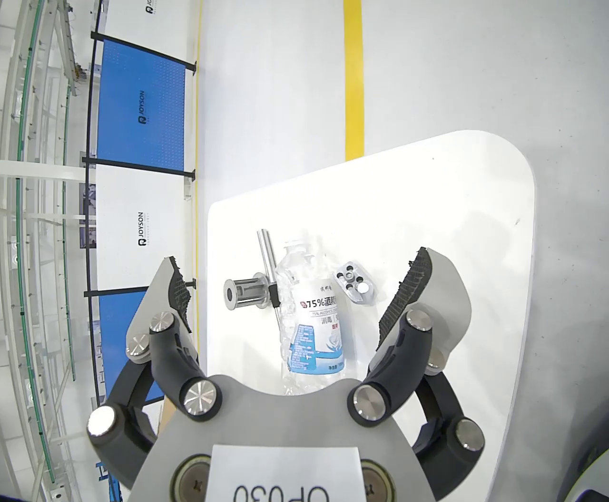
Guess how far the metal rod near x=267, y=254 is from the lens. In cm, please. Approximately 35.1 centimeters
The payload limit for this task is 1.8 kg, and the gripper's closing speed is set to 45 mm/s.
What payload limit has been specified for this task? The specified payload limit is 1.8 kg.
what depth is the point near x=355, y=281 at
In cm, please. Approximately 22.9 centimeters
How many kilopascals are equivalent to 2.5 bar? A pressure of 2.5 bar is equivalent to 250 kilopascals.
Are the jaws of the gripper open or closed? The jaws of the gripper are open.
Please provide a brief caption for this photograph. Gripper above items on a white table
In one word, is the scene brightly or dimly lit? Brightly
